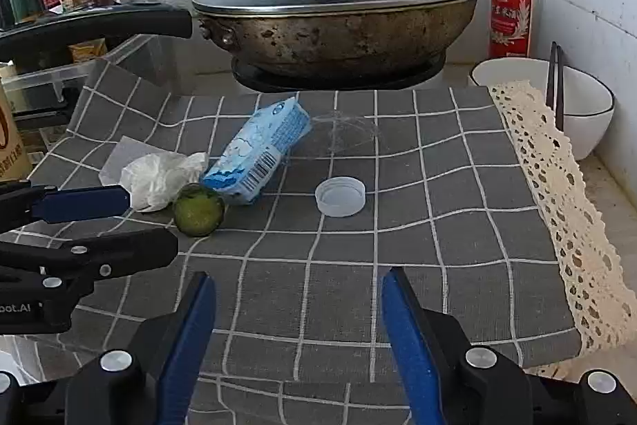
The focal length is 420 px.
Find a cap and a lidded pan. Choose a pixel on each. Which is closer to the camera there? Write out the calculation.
Cap: at (340, 197), depth ~ 26.3 cm
Lidded pan: at (332, 25), depth ~ 31.4 cm
Depths: 26.3 < 31.4
Answer: cap
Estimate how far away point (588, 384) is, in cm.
6.1
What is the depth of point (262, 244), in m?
0.225
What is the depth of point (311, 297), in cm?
19.2
